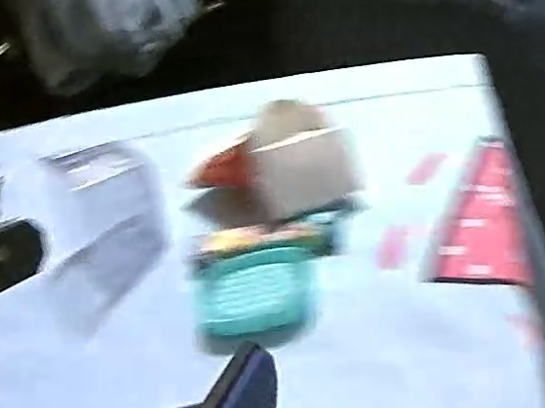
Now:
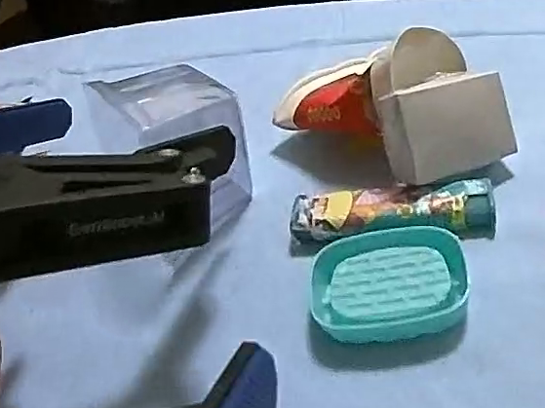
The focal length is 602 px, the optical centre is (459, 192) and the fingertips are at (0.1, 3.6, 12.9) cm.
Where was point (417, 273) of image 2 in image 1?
[272, 282]
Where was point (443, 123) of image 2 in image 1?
[295, 171]
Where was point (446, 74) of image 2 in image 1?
[302, 133]
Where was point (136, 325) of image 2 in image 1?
[79, 341]
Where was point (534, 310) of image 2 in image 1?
[362, 303]
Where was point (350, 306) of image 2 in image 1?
[225, 308]
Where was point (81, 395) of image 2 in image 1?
[38, 393]
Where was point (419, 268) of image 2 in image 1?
[274, 278]
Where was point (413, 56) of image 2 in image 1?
[277, 122]
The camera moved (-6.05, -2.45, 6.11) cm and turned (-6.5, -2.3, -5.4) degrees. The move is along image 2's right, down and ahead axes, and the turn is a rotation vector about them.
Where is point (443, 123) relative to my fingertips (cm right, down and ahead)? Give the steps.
In image 1: (295, 171)
Lens distortion: small
With the camera's turn undone = (295, 171) rotated by (6.5, 2.3, 5.4) degrees = (325, 88)
Disparity in x = 325 - 443 = -118 px
Pixels from centre = 325 - 459 = -134 px
Depth = (focal length * move right - pixels from centre * move ahead) / disparity = (602 * (-6.05) - (-134) * 6.11) / (-118) = (-3642.1 - (-818.74)) / (-118) = -2823.36 / (-118) = 23.9 cm
Right of the camera = (x - centre x) * depth / focal length = (443 - 459) * 23.9 / 602 = -0.6 cm
Down from the camera = (y - centre y) * depth / focal length = (123 - 192) * 23.9 / 602 = -2.7 cm
Offset = (right, down, depth) - fingertips = (-0.6, -2.7, 23.9) - (0.1, 3.6, 12.9) = (-0.7, -6.3, 11.0) cm
Would the fingertips close on that exact spot? no
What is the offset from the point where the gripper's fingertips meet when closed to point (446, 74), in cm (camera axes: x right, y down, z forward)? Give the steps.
In image 1: (302, 133)
Lens distortion: small
With the camera's turn undone = (302, 133) rotated by (6.5, 2.3, 5.4) degrees = (334, 50)
Disparity in x = 334 - 446 = -112 px
Pixels from centre = 334 - 459 = -125 px
Depth = (focal length * move right - pixels from centre * move ahead) / disparity = (602 * (-6.05) - (-125) * 6.11) / (-112) = (-3642.1 - (-763.75)) / (-112) = -2878.35 / (-112) = 25.7 cm
Right of the camera = (x - centre x) * depth / focal length = (446 - 459) * 25.7 / 602 = -0.6 cm
Down from the camera = (y - centre y) * depth / focal length = (74 - 192) * 25.7 / 602 = -5.0 cm
Offset = (right, down, depth) - fingertips = (-0.6, -5.0, 25.7) - (0.1, 3.6, 12.9) = (-0.7, -8.6, 12.8) cm
Would the fingertips close on that exact spot? no
